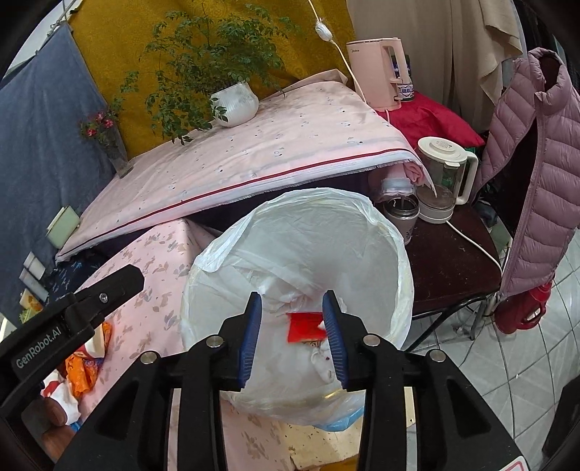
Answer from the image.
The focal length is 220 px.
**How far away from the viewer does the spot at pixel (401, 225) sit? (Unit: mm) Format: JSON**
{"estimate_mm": 476}

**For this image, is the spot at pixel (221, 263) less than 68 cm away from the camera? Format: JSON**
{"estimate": true}

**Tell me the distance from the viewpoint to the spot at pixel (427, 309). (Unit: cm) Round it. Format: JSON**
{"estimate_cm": 42}

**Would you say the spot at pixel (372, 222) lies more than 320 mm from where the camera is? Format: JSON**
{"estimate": false}

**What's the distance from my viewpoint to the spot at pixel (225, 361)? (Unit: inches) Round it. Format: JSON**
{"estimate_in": 3}

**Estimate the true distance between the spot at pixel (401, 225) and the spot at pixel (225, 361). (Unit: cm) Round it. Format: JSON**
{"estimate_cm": 50}

